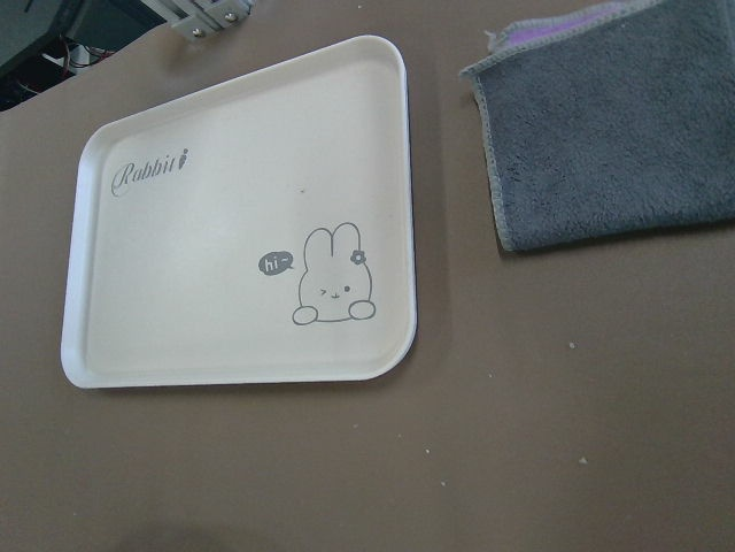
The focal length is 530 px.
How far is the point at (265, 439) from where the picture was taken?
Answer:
34.2 centimeters
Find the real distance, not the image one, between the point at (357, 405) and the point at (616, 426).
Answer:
14.0 centimeters
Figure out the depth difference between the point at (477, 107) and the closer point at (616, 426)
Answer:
6.3 centimeters
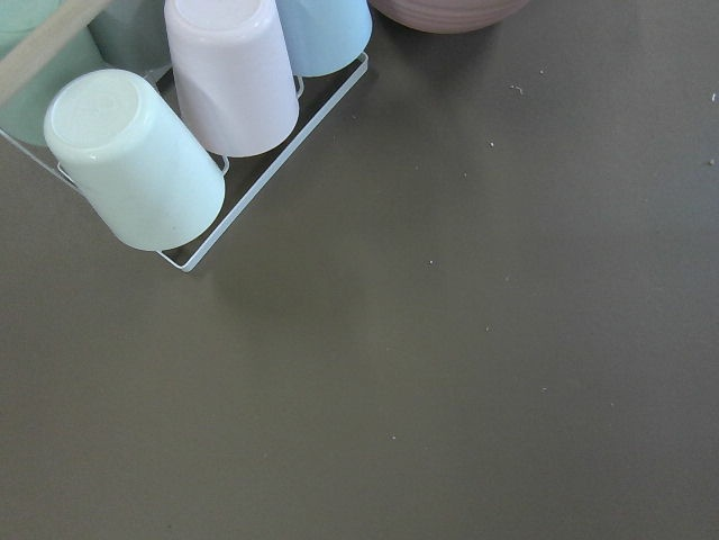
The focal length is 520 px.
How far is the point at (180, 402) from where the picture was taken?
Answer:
38.1 centimeters
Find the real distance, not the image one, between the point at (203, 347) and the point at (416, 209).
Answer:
19.3 centimeters
